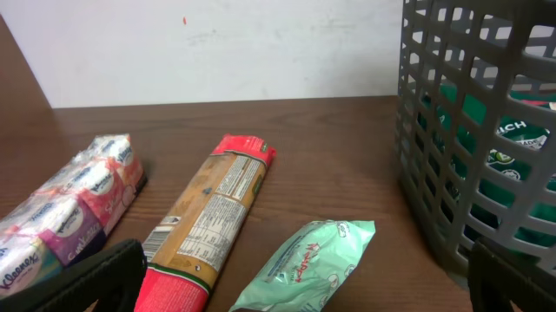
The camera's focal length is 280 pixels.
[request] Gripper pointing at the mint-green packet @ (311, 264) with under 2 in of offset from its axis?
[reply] no
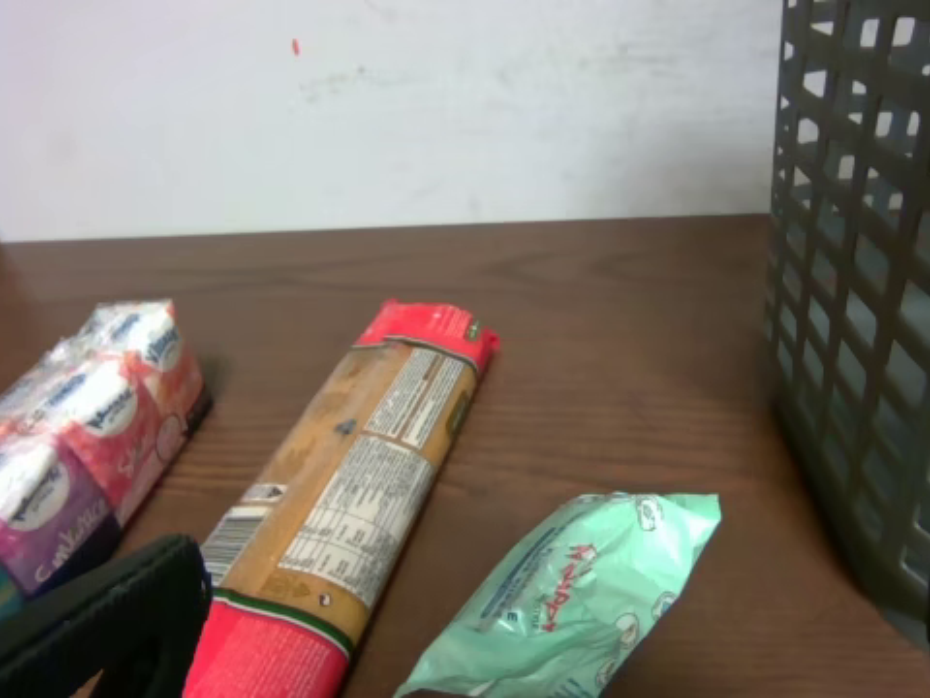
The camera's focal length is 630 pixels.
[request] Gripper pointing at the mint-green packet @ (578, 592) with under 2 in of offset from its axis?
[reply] no
